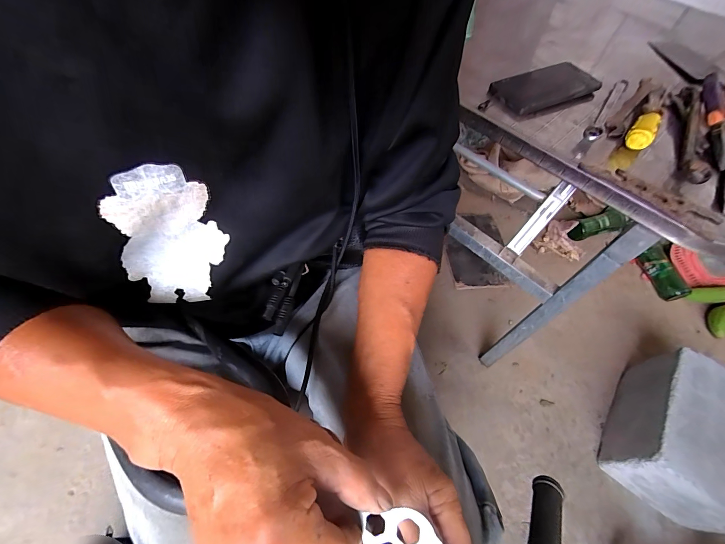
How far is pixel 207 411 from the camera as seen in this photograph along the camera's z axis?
0.588ft

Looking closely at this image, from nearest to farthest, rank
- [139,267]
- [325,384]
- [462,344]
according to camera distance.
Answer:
[139,267] < [325,384] < [462,344]

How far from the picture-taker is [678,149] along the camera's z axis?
18.05 inches

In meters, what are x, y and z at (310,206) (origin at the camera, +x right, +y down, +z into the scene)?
(-0.040, -0.051, 0.248)

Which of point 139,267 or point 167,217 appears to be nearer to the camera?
point 167,217

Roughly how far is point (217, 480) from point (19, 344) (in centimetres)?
15.0

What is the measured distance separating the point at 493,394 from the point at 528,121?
675 mm

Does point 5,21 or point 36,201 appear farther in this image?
point 36,201

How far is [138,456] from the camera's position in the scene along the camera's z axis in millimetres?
183

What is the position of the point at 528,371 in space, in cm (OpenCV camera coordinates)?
(46.2, 27.7, 88.7)

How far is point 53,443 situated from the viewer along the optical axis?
2.477 ft

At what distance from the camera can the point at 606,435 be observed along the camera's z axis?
0.790 metres

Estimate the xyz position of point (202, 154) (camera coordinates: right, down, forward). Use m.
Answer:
(-0.094, -0.069, 0.189)

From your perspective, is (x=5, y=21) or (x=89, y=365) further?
(x=89, y=365)

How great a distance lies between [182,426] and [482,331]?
0.898 meters

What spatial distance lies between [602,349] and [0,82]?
1.216m

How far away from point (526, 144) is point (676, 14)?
89.8 centimetres

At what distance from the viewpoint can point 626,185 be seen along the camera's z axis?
424mm

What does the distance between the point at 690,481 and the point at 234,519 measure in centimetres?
82.6

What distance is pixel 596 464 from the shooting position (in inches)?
29.97

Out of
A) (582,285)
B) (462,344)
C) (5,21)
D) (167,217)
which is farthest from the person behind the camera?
(462,344)

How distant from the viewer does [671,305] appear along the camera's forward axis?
3.297ft

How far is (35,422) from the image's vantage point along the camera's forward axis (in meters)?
0.773
